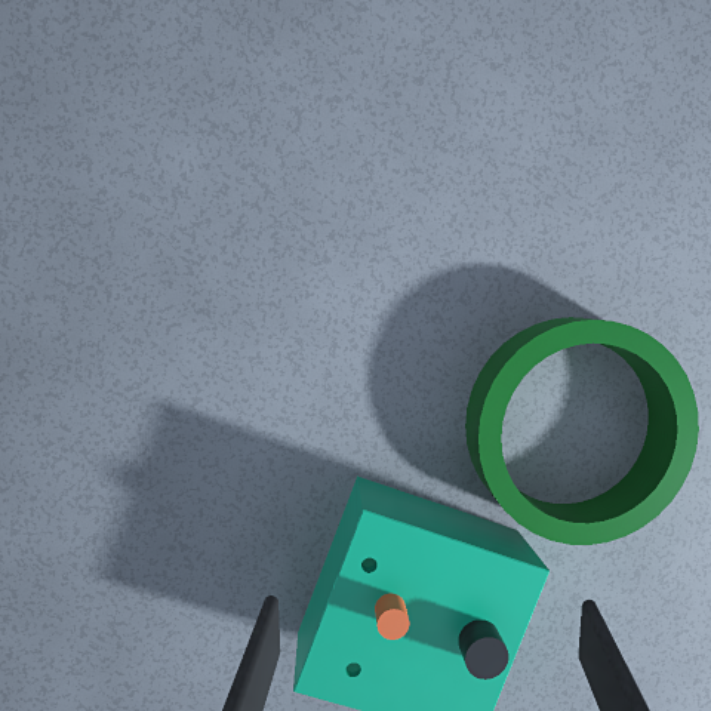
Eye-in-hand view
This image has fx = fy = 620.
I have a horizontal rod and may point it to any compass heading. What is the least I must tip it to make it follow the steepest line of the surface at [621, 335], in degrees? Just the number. 0
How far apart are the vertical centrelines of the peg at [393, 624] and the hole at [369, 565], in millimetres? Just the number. 19
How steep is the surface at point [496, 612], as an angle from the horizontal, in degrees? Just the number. 0
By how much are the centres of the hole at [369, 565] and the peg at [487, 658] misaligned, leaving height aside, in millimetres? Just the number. 53
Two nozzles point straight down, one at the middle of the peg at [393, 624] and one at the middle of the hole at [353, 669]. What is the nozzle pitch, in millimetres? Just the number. 28
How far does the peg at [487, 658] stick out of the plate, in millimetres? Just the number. 12
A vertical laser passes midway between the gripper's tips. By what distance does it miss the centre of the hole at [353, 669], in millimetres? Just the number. 61
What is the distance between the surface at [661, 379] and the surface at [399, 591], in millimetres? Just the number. 138
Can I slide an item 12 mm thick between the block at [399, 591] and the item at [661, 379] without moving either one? no
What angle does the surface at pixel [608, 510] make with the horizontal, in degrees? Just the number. 90
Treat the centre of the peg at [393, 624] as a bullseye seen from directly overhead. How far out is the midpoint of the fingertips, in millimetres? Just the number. 35
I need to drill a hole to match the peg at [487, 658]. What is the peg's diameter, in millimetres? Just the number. 16
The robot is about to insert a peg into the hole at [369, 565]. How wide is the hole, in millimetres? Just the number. 6
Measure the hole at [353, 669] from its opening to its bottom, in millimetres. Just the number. 3
